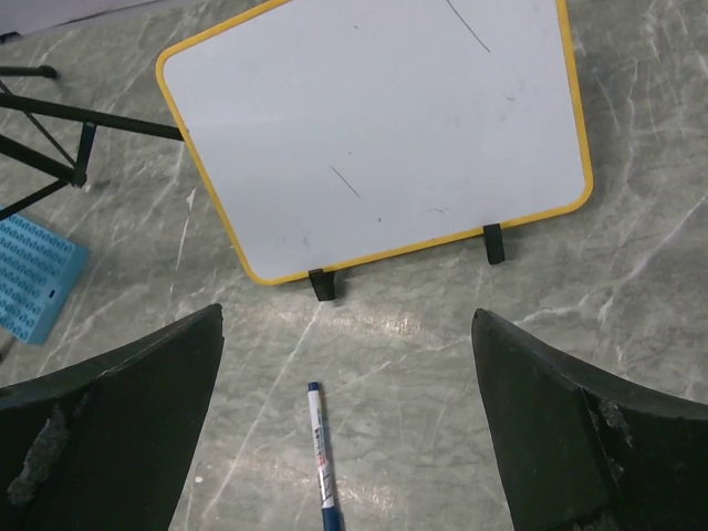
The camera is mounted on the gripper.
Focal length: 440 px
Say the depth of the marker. 13.7in.
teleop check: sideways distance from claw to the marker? Left: 0.8in.
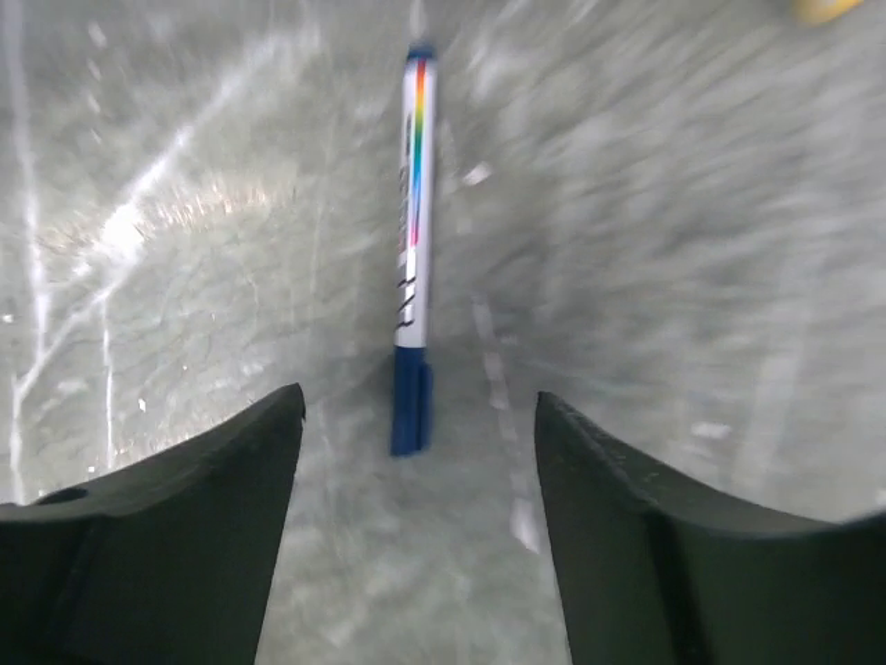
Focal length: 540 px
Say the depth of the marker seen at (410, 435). 8.0in.
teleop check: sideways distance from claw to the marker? Left: 0.2in.
